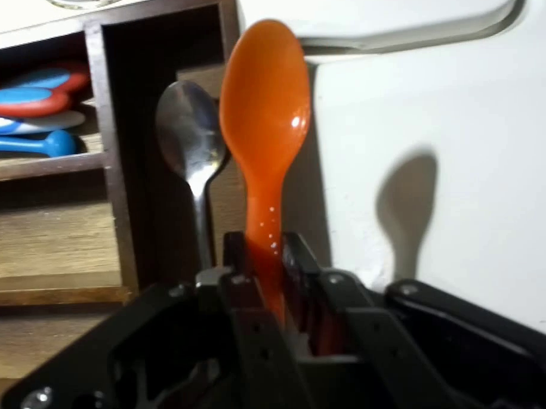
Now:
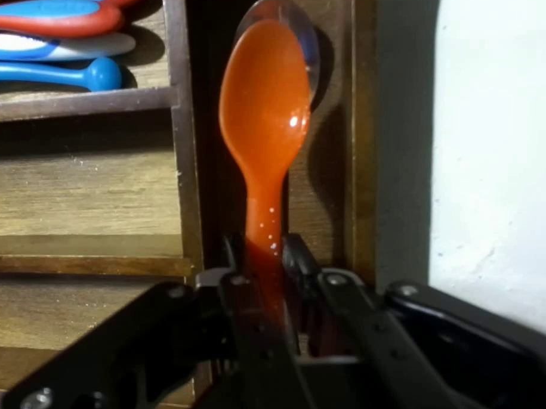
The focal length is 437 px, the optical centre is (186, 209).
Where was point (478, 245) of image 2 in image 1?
[370, 266]
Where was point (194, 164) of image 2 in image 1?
[125, 210]
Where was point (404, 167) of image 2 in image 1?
[305, 205]
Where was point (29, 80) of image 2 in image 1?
[1, 149]
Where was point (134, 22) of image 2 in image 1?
[82, 102]
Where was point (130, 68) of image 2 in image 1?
[82, 137]
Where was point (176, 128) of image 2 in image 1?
[110, 183]
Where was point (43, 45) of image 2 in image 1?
[11, 123]
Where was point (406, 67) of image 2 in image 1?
hidden
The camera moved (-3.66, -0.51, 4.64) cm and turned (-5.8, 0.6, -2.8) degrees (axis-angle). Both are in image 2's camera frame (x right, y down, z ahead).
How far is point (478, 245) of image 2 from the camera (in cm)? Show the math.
Same point in image 1: (370, 266)
Lens distortion: small
Corrected for the turn = (370, 266) rotated by (5.8, -0.6, 2.8) degrees = (361, 230)
Shift in x = 361 - 478 = -117 px
Pixels from centre = 361 - 186 = 175 px
Depth = (focal length × move right - pixels from centre × move ahead) / shift = (437 × (-3.66) - 175 × 4.64) / (-117) = (-1599.42 - 812) / (-117) = -2411.42 / (-117) = 20.6 cm
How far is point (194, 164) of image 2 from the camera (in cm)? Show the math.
Same point in image 1: (125, 210)
Lens distortion: small
Corrected for the turn = (125, 210) rotated by (5.8, -0.6, 2.8) degrees = (121, 162)
Shift in x = 121 - 194 = -73 px
Pixels from centre = 121 - 186 = -65 px
Depth = (focal length × move right - pixels from centre × move ahead) / shift = (437 × (-3.66) - (-65) × 4.64) / (-73) = (-1599.42 - (-301.6)) / (-73) = -1297.82 / (-73) = 17.8 cm
